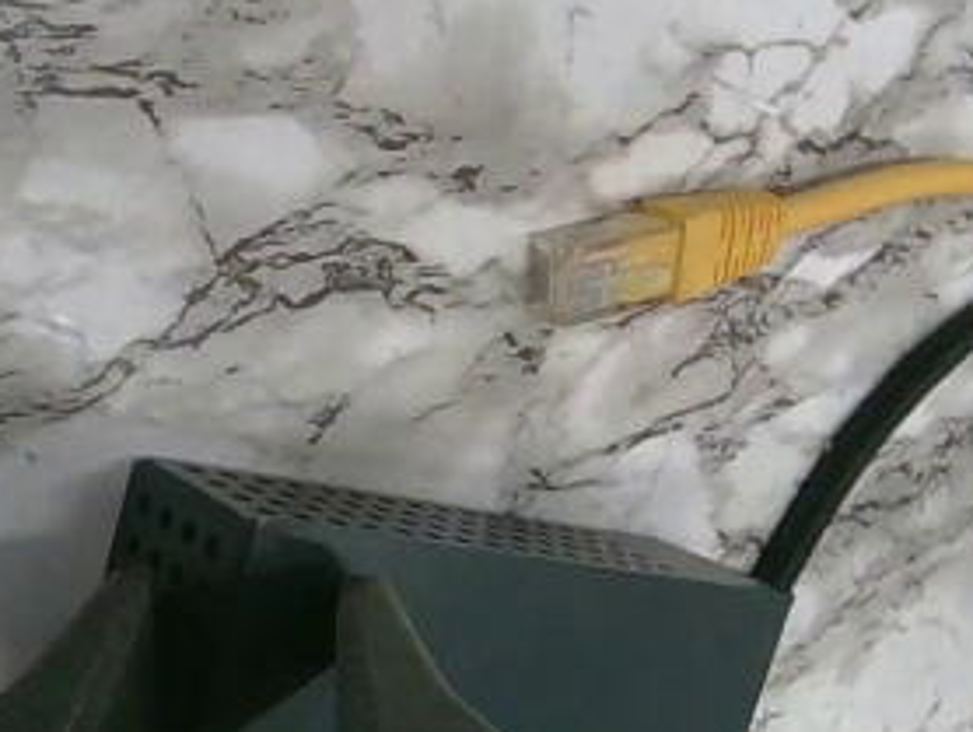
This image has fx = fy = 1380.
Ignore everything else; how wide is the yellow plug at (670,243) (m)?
0.014
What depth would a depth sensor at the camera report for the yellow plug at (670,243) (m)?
0.190
